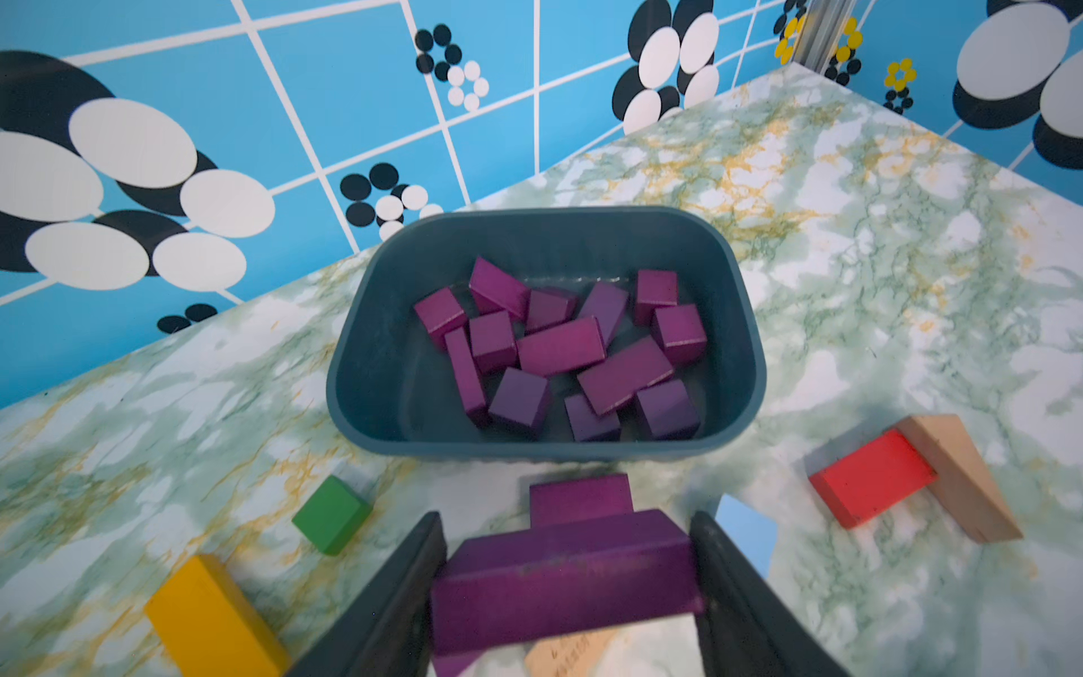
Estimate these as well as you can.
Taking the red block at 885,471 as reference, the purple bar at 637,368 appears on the left side in the photo.
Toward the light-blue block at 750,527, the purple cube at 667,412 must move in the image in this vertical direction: down.
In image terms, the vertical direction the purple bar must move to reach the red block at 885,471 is down.
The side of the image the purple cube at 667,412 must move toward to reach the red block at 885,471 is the right.
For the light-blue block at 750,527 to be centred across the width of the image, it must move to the left.
